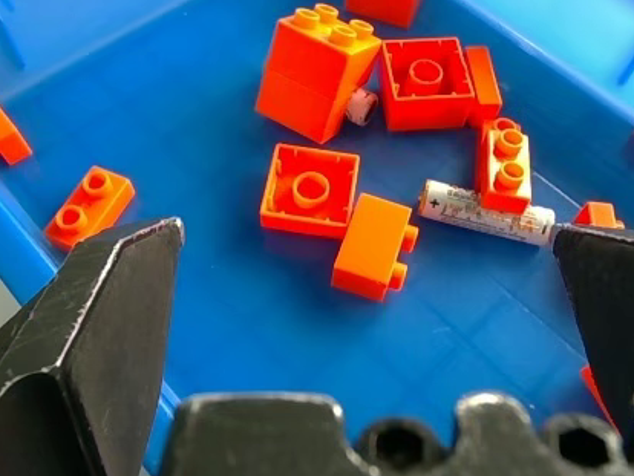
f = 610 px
Tell me the distance between the camera and the point at column 163, row 179. Give it in metres. No need to be exact.
=> 0.23
What's the distance from my viewpoint to the battery near column 487, row 216, in metres? No need to be exact.
=> 0.21
From the camera's point of view, how much farther is the point at column 323, row 20 than the point at column 259, row 386, in metres? No need to be exact.
=> 0.03
Give the depth of the point at column 150, row 9 relative to the camera. Give it in metres. No need to be exact.
=> 0.25
Quick check: how far is the point at column 282, row 340 from the battery near column 487, row 216, in metres? No need to be exact.
=> 0.08
